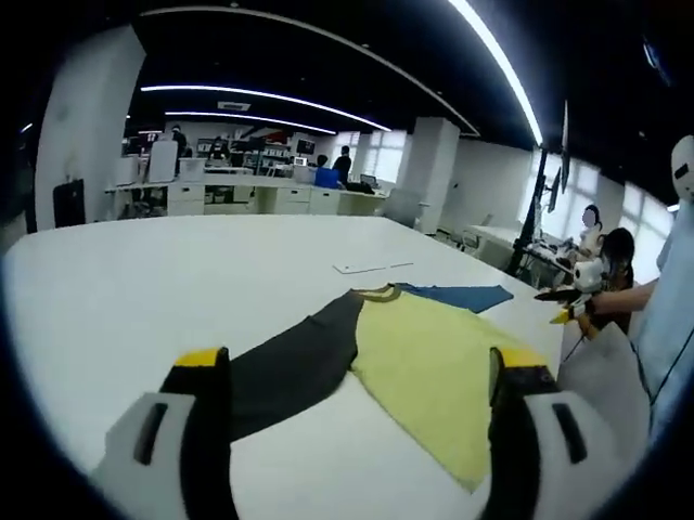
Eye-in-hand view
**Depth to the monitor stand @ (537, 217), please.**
around 85.7 centimetres

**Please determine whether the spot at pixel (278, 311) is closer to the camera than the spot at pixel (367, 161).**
yes

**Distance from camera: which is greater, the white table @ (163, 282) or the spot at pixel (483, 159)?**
the spot at pixel (483, 159)

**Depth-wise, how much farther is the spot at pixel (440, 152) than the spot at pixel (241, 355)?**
around 370.0 centimetres

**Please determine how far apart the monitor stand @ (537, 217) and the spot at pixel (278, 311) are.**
around 117.0 centimetres

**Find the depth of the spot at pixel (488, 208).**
around 428.8 centimetres

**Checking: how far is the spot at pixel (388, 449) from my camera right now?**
around 18.8 centimetres

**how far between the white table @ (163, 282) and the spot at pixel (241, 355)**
around 30.0 centimetres

